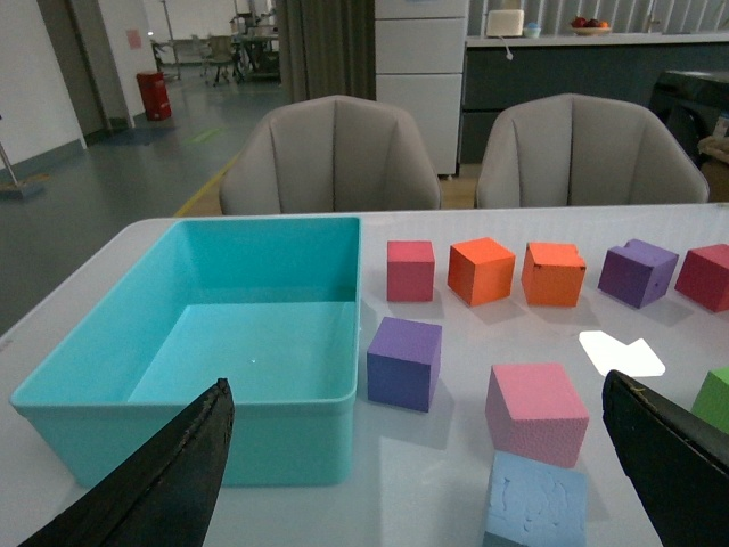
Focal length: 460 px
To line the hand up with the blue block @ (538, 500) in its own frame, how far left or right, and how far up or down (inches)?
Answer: The alignment correction needed for the blue block @ (538, 500) in the end effector's frame is 3.8 in right and 7.3 in down.
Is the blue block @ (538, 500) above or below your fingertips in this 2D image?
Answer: The blue block @ (538, 500) appears below the fingertips in the 2D image.
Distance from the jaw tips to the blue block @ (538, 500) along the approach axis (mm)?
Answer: Along the gripper's pointing direction, the blue block @ (538, 500) lies ahead of the fingertips by 94 mm.
